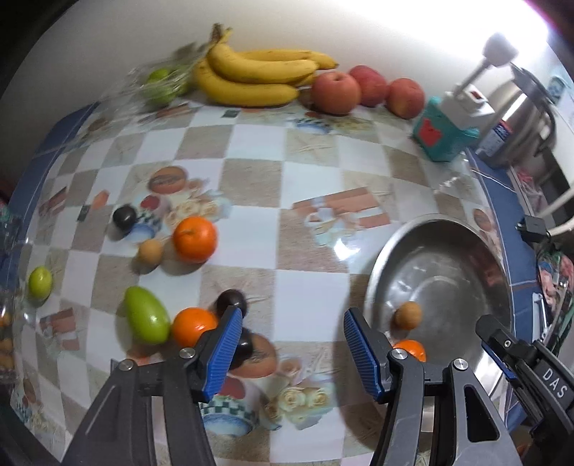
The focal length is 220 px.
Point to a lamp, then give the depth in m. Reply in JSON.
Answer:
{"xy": [445, 129], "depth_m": 0.219}

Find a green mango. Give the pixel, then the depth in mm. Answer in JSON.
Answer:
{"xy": [146, 318], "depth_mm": 136}

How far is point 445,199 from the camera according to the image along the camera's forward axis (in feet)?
0.811

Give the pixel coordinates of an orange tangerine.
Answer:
[412,350]

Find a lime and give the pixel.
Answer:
(40, 281)

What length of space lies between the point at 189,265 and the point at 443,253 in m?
0.274

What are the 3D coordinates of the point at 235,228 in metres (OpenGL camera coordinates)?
(-0.051, 0.022, -0.202)

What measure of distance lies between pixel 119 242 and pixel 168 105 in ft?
0.811

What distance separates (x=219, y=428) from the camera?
0.450 ft

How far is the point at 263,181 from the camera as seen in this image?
222mm

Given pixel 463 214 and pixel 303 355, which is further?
pixel 463 214

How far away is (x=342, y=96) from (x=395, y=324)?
0.943 ft

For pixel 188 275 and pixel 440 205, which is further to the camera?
pixel 440 205

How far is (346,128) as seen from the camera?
267 millimetres

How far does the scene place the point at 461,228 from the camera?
0.648 ft

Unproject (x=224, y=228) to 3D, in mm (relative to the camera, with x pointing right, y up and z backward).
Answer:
(-62, 22, -201)

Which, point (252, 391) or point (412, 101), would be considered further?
point (412, 101)

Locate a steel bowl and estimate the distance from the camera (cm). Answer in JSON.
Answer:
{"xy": [477, 251], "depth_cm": 20.0}

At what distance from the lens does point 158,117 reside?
0.821 ft

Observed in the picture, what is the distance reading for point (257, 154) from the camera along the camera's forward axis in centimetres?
23.3

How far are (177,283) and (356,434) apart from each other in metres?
0.217

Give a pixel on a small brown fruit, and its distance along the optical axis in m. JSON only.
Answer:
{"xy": [407, 314], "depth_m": 0.169}

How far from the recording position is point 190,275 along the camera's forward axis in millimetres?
183
